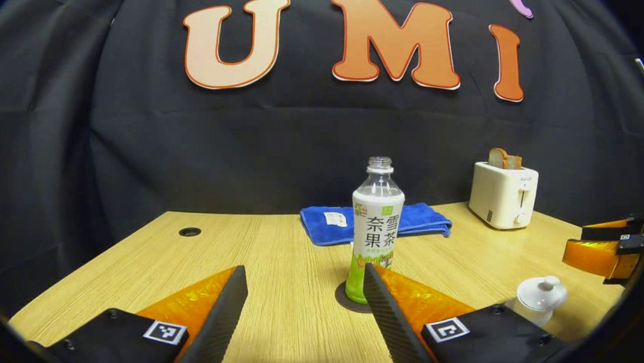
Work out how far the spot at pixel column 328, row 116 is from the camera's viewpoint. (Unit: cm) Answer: Close to 61.9 centimetres.
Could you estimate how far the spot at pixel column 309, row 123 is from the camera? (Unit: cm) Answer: Roughly 62.0 centimetres from the viewpoint.
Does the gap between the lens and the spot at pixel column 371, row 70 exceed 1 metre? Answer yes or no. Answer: no
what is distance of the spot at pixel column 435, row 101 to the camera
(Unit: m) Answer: It's about 0.620 metres away.
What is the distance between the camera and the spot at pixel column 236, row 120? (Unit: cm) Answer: Maybe 59.0 centimetres.
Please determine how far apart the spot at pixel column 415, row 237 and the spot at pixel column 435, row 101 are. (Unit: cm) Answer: 43.4 centimetres
